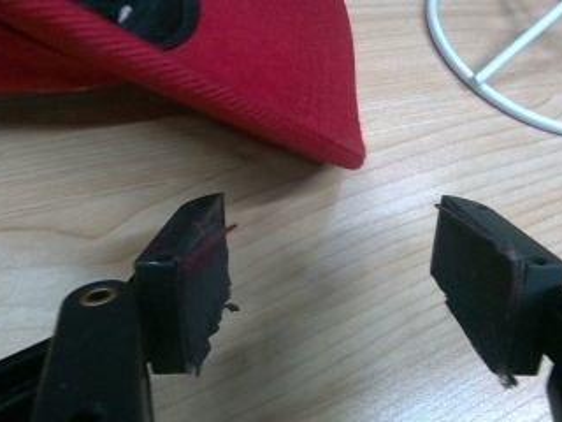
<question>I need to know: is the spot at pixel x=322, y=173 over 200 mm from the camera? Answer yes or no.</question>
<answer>No.</answer>
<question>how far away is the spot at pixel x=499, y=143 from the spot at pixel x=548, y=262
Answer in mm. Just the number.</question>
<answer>125</answer>
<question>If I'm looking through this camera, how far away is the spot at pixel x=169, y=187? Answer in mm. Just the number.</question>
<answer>145</answer>
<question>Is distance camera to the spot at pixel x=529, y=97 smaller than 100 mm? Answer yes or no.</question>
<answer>No.</answer>
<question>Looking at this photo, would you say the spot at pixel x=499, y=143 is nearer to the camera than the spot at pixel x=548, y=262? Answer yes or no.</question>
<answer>No.</answer>
